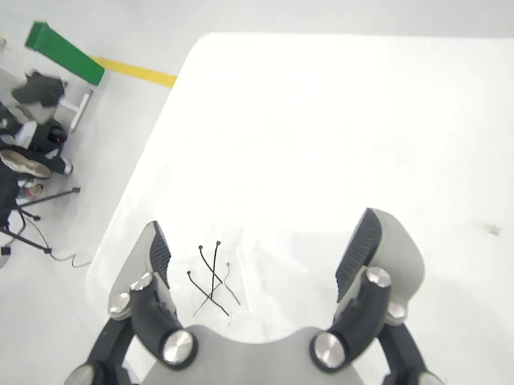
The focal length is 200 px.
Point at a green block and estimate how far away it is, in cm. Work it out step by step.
Location: (41, 40)
Edges: (59, 65), (71, 43)
Size in pixels = sqrt((71 - 59)^2 + (65 - 43)^2) = 25 px
Physical size: about 21.0 cm
Depth = focal length * physical size / size in pixels = 200 * 21.0 / 25 = 168.0 cm
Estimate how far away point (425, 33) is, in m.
0.850
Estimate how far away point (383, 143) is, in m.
0.226
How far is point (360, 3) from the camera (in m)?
0.997
